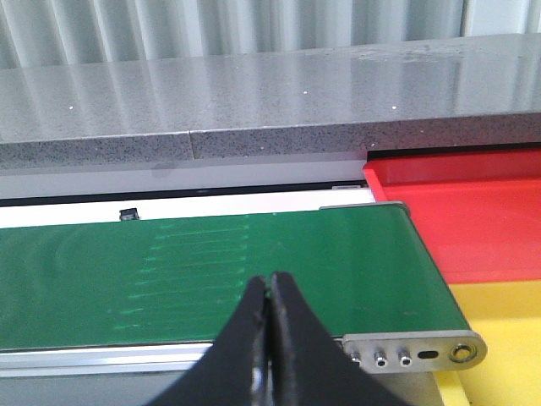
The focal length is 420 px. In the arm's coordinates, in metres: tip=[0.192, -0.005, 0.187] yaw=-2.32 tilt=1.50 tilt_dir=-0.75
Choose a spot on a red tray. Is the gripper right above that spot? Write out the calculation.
Red tray: at (474, 203)
Going straight down, the gripper lands: below the picture
Error right in the picture ≈ 0.221 m
Error up in the picture ≈ 0.351 m
Picture right, in the arm's axes = (cos(yaw), sin(yaw)) = (cos(-2.32), sin(-2.32)) = (-0.681, -0.732)
Picture up, in the arm's axes = (-sin(yaw), cos(yaw)) = (0.732, -0.681)
Move = error right × picture right + error up × picture up = 0.221 × (-0.681, -0.732) + 0.351 × (0.732, -0.681) = (0.106, -0.401) m
Goal = tip + move = (0.192, -0.005) + (0.106, -0.401) = (0.298, -0.406) m
Distance to move = √(0.106² + (-0.401)²) = 0.415 m
Lined up (within 0.02 m)? 0.415 ≥ 0.02, so no
